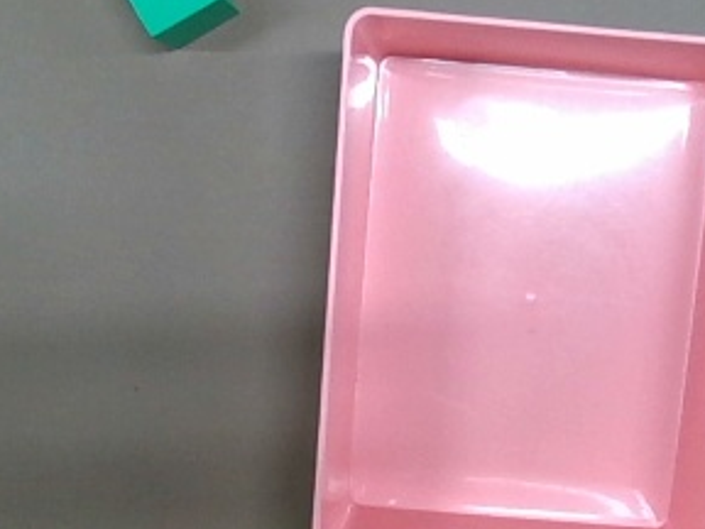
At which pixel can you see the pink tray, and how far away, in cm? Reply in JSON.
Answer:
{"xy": [525, 307], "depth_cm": 62.6}

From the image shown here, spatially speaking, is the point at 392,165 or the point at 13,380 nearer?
the point at 392,165

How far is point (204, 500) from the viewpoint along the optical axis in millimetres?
662

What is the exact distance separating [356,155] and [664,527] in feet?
1.068

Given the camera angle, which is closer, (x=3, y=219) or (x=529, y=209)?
(x=529, y=209)

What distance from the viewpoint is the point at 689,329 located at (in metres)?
0.614

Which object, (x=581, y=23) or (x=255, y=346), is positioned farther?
(x=255, y=346)

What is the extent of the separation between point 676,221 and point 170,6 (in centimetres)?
34.4

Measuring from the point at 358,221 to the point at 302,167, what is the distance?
56 millimetres

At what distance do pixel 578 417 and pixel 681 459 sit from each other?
0.074 meters

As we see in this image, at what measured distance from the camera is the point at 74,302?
0.660 m

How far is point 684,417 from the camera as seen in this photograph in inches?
24.24

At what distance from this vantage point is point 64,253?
0.658 m

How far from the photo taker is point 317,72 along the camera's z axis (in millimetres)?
629

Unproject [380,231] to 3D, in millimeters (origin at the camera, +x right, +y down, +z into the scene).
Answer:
(20, -21, 633)

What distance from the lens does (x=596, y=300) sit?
62.0cm

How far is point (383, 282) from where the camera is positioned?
63.6 cm

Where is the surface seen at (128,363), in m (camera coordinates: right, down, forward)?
(-0.150, 0.068, 0.660)
